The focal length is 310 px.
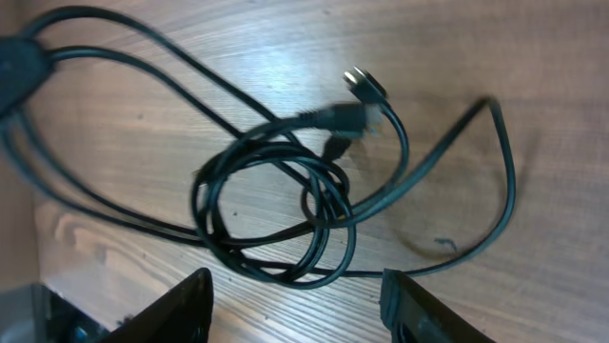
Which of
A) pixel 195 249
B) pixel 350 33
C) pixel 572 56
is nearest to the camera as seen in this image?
pixel 572 56

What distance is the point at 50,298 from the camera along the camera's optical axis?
194.6cm

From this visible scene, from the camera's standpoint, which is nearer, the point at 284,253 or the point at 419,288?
the point at 419,288

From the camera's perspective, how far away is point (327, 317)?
1.120 feet

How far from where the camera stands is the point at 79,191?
2.017ft

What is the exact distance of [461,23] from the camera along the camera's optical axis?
0.247 m

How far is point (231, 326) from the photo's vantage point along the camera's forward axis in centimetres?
42.5

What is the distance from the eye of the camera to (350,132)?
0.186m

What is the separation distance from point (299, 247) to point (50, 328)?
2430 mm

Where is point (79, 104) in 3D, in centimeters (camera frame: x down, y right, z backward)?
(-12.6, -42.1, -58.0)

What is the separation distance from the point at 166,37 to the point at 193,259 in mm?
321

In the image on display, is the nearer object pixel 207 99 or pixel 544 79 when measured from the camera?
pixel 544 79

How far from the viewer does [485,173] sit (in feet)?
0.817

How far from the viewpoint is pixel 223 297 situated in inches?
16.85

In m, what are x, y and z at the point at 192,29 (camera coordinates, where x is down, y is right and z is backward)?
(-0.187, -0.143, -0.404)

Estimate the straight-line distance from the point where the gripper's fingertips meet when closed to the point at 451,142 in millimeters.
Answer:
217

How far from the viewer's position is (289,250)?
0.359 meters

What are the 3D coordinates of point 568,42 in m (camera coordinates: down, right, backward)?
(-0.090, 0.188, -0.215)

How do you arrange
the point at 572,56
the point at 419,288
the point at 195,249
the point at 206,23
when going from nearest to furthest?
1. the point at 419,288
2. the point at 572,56
3. the point at 206,23
4. the point at 195,249

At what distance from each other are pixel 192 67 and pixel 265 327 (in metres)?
0.353

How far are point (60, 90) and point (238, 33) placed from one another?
18.92 inches

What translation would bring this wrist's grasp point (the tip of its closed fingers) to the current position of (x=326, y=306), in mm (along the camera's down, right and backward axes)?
(115, 28, -246)

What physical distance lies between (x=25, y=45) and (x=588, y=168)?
0.341 meters

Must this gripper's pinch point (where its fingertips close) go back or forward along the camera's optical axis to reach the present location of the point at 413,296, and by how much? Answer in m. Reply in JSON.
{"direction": "back", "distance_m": 0.021}

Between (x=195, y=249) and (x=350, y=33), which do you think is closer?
(x=350, y=33)

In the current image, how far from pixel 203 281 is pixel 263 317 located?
34.7cm

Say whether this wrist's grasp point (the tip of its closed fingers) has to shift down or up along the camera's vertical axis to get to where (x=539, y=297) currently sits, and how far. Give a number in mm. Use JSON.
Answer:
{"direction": "down", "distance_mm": 64}
